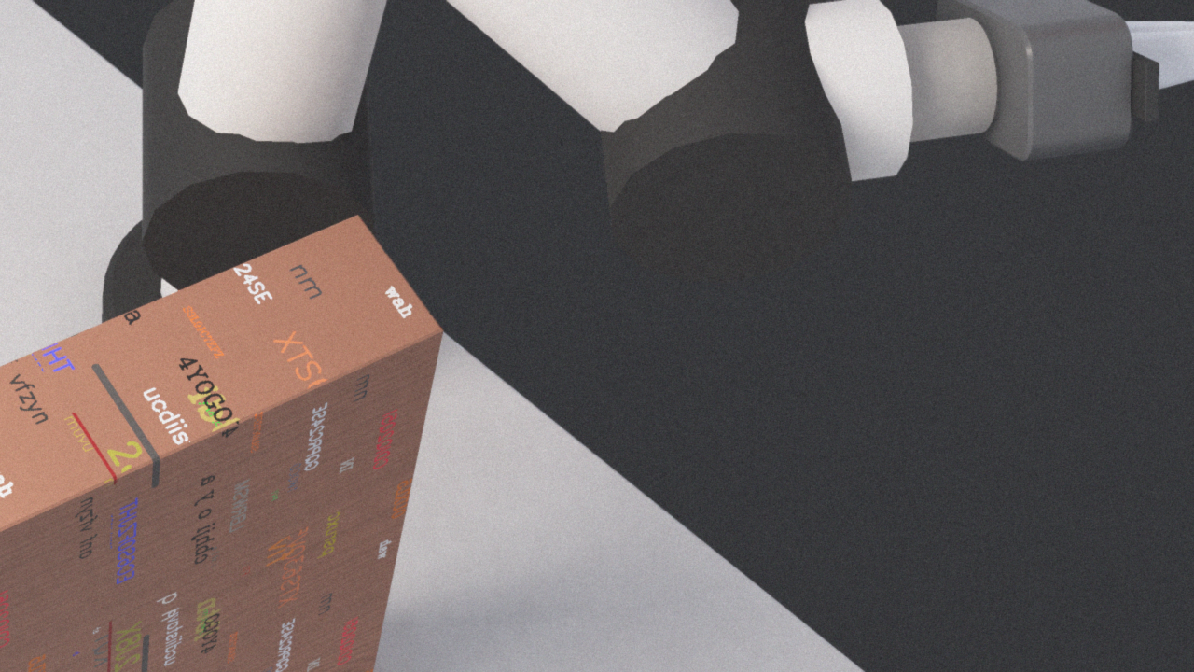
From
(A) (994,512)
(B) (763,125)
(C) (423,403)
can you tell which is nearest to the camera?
(C) (423,403)

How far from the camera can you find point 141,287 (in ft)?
3.960

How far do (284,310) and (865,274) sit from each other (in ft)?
5.410

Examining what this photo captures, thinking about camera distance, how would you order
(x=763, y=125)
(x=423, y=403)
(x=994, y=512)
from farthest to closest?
(x=994, y=512)
(x=763, y=125)
(x=423, y=403)

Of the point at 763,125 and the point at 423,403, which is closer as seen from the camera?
the point at 423,403

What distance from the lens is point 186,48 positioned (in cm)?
110.4

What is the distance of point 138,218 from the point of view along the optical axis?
1272 mm

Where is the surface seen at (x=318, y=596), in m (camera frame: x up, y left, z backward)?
(-0.098, 0.105, -1.004)

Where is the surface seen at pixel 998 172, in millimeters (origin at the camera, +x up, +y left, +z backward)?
(160, -393, -2601)

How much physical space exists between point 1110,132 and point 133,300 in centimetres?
44.2

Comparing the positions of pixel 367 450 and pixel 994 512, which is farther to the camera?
pixel 994 512

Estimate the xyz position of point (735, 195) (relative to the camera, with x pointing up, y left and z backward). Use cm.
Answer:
(5.5, -5.4, -103.4)

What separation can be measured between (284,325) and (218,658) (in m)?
0.168

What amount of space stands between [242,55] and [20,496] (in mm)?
259

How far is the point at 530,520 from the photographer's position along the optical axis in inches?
47.70

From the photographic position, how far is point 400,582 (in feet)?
3.877

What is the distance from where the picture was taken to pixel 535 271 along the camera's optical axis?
2.438 metres

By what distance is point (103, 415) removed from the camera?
0.855 m

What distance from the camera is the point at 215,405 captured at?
864mm

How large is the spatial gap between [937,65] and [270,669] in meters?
0.357

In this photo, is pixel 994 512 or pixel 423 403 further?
pixel 994 512

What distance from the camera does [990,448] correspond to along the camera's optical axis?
2408mm
